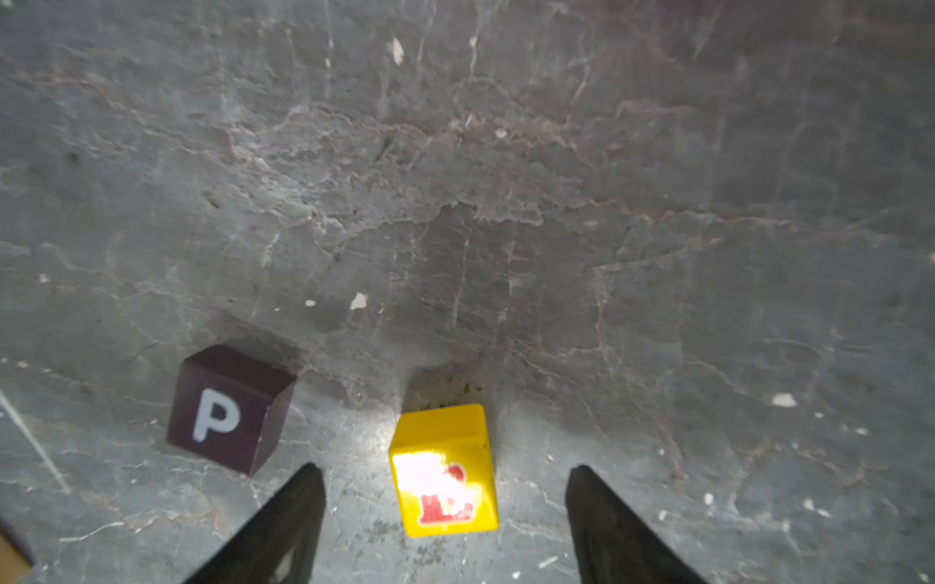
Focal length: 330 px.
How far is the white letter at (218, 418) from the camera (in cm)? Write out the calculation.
Real size: about 1.3 cm
Endpoints: (197, 413), (238, 423)
Size in the image = sqrt((238 - 197)^2 + (423 - 413)^2) = 42 px
Depth = focal length * real size / size in the image = 330 * 1.3 / 42 = 10.2 cm
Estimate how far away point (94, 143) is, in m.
0.10
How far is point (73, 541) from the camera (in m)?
0.14
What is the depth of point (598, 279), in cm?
10.0
